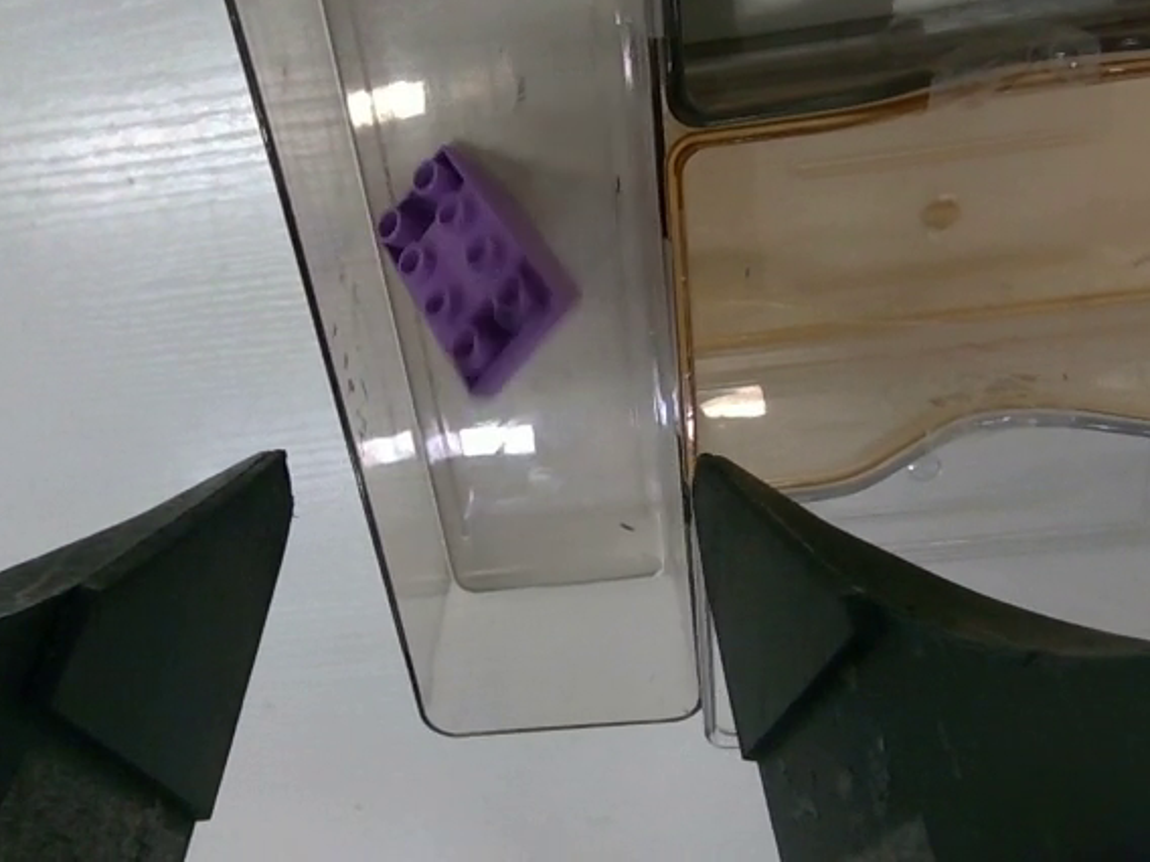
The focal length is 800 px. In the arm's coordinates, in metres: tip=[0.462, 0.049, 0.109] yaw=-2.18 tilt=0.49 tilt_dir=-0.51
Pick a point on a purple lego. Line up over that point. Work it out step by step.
Purple lego: pixel (486, 280)
Going straight down, the gripper lands at: (507, 378)
Offset right in the image ~ -0.005 m
Offset up in the image ~ 0.022 m
Image right, in the arm's axes = (cos(yaw), sin(yaw)) = (cos(-2.18), sin(-2.18)) = (-0.572, -0.820)
Image up, in the arm's axes = (-sin(yaw), cos(yaw)) = (0.820, -0.572)
Move = offset right * image right + offset up * image up = -0.005 * (-0.572, -0.820) + 0.022 * (0.820, -0.572) = (0.021, -0.008) m
New position = tip + move = (0.462, 0.049) + (0.021, -0.008) = (0.483, 0.041) m
Length of the move = sqrt(0.021**2 + (-0.008)**2) = 0.022 m
Lined up before moving (within 0.02 m)? 0.022 >= 0.02, so no
